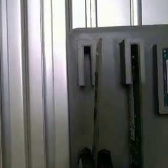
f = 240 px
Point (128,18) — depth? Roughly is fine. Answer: ~212 millimeters
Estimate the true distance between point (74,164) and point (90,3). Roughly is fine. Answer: ~141 millimeters
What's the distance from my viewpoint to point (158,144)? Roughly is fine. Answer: ~205 millimeters
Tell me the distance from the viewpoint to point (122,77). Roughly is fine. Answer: ~196 millimeters
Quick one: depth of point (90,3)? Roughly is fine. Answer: ~214 millimeters
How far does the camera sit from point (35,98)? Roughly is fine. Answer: ~212 millimeters
